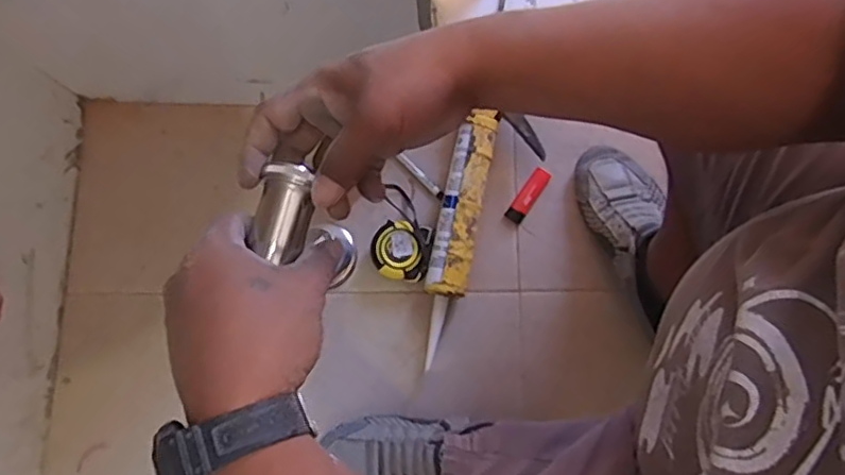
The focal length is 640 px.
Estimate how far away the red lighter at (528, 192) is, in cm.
83.7
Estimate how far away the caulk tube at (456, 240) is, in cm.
80.9
